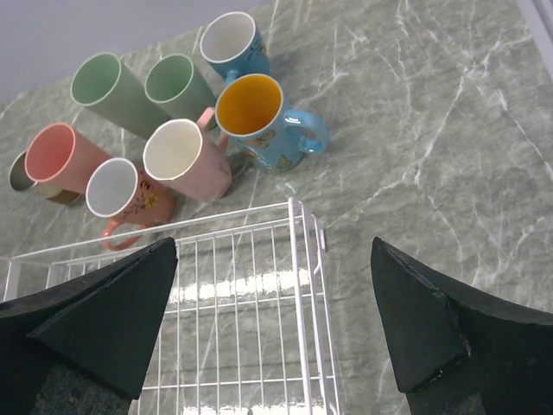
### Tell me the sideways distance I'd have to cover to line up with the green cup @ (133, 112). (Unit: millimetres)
The left/right gap between the gripper fingers and the green cup @ (133, 112) measures 220 millimetres left.

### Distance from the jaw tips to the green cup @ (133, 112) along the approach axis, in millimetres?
The forward distance from the fingertips along the gripper's pointing direction to the green cup @ (133, 112) is 345 millimetres.

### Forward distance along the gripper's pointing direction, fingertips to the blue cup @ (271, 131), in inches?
Depth-wise, along the approach, the blue cup @ (271, 131) lies in front of the fingers by 9.1 inches.

